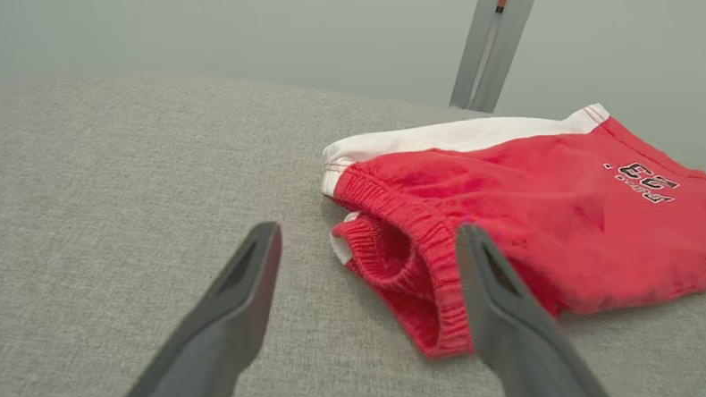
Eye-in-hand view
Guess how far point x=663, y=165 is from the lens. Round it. It's 0.35m away.
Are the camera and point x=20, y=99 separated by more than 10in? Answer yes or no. yes
